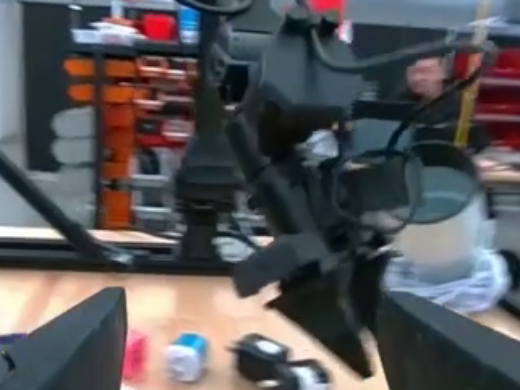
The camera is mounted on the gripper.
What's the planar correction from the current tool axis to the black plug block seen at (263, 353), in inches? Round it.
2in right / 8in down
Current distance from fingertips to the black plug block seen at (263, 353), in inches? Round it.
14in
